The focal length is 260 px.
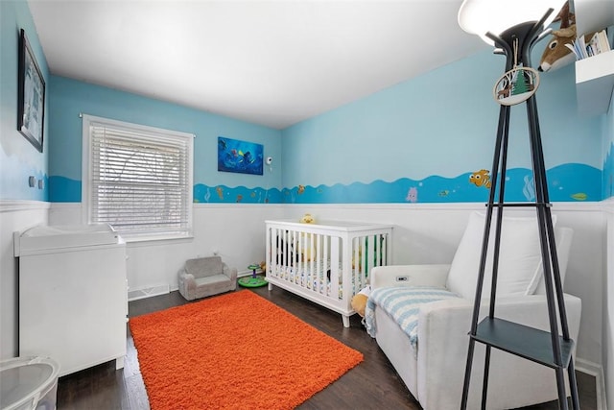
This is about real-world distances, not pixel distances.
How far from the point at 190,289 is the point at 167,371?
1154mm

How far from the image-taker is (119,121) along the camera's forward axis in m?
2.61

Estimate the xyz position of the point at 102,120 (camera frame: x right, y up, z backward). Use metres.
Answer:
(-1.99, 0.82, -2.52)

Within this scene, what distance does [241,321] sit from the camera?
215 cm

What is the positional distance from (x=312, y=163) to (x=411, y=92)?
1.44 meters

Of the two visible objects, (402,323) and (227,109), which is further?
(227,109)

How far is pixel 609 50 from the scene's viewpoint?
106 cm

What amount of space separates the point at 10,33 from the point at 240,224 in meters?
2.53

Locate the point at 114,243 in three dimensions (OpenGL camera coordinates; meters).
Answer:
(-1.15, -0.23, -1.55)

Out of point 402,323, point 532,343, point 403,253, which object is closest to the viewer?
point 532,343

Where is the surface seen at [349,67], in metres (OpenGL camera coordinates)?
(0.36, 1.15, -2.18)

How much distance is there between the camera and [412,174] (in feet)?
7.72

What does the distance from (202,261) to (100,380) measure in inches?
62.9

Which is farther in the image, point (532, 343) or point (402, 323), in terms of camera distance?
point (402, 323)

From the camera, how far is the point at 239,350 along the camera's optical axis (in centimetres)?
171

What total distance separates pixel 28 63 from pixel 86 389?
182cm

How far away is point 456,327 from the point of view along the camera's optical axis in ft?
3.71

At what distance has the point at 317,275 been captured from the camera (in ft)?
7.64

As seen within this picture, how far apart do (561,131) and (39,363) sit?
3.05 m

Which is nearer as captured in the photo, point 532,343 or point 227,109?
point 532,343

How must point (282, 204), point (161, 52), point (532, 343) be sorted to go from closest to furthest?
point (532, 343)
point (161, 52)
point (282, 204)

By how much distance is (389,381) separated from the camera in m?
1.43

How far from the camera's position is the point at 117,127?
2.61 meters
